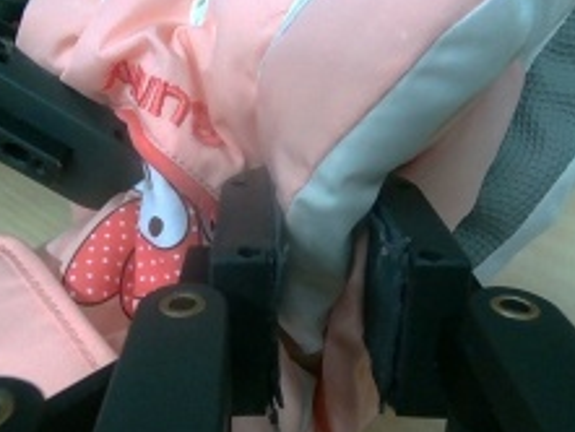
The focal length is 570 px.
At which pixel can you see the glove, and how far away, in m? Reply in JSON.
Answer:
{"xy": [334, 24], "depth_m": 0.075}

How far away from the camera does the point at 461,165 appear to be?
10.3cm

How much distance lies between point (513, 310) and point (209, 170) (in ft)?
0.169

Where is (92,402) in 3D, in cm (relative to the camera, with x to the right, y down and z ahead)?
(-2.1, 2.0, 6.1)

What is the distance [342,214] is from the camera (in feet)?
0.272

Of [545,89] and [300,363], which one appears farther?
[545,89]

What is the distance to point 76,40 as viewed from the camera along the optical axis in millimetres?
97

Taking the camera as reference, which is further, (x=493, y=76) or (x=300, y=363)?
(x=300, y=363)

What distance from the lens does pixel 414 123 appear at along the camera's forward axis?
0.075 meters

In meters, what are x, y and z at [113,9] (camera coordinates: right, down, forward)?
(-0.029, -0.035, 0.092)

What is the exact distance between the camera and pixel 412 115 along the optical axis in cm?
7.4

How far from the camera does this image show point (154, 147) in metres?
0.097

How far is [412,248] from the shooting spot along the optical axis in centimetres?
7.6

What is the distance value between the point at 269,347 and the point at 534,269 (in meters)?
0.158

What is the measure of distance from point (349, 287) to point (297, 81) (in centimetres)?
3.4

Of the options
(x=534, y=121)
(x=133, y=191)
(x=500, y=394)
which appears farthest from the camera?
(x=534, y=121)

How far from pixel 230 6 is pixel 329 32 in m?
0.019

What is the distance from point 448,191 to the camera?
108 mm
